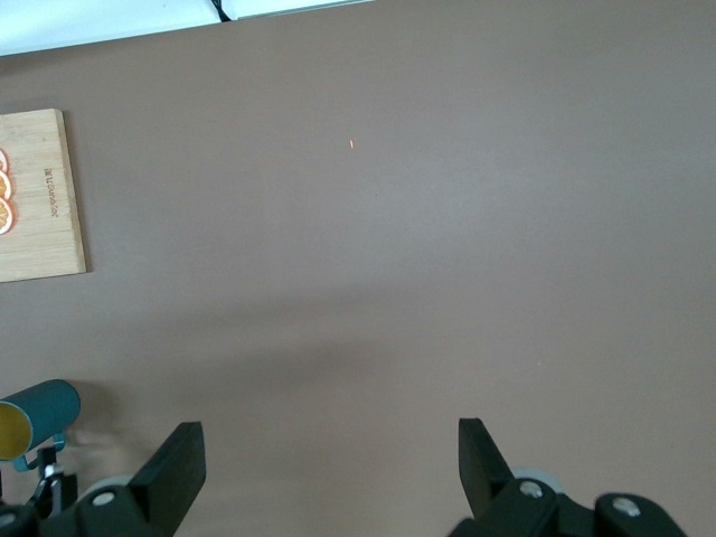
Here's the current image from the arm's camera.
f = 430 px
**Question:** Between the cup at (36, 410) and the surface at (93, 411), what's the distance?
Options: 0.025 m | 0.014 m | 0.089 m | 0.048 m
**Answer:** 0.089 m

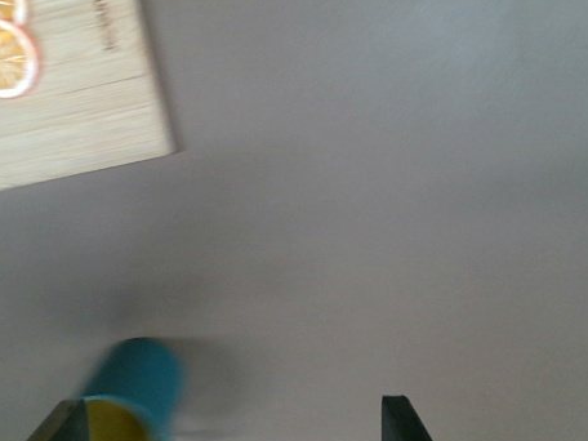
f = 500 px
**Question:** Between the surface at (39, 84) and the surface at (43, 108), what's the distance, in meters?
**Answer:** 0.018 m

